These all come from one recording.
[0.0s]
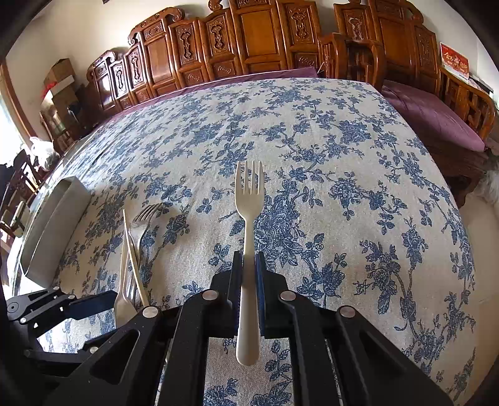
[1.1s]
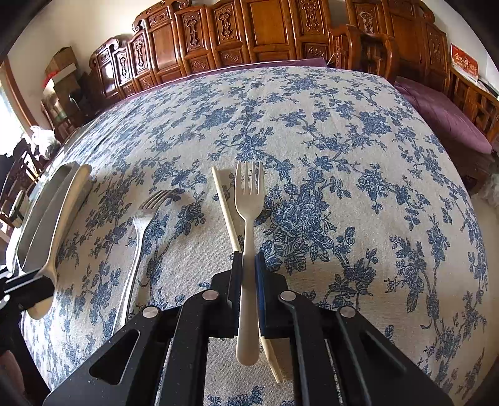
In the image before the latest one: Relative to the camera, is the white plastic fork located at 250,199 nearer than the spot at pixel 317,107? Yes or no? Yes.
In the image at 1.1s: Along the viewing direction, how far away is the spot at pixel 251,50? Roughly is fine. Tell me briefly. 804mm or so.
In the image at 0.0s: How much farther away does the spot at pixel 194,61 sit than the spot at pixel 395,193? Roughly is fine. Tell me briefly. Just about 753mm.
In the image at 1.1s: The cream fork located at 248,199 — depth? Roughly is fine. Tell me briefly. 156mm or so.
